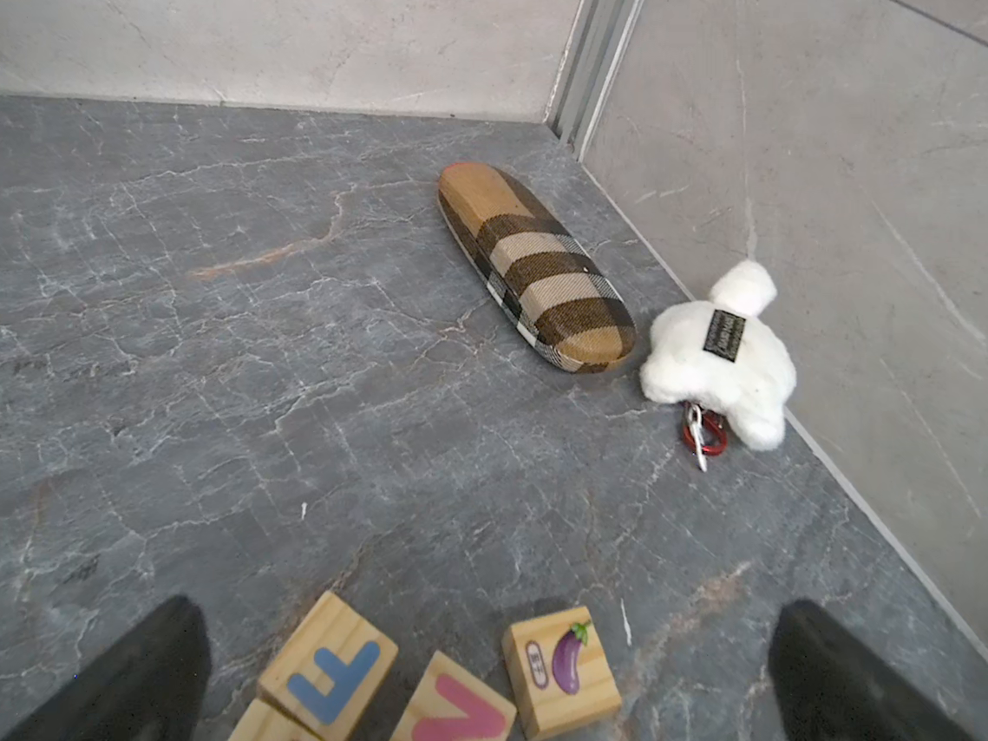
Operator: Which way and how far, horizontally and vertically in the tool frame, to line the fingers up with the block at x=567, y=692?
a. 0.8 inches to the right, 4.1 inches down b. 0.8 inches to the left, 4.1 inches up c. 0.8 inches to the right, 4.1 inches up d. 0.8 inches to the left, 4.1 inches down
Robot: a
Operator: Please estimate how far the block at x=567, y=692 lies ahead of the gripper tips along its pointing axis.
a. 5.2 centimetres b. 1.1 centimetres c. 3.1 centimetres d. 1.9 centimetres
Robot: a
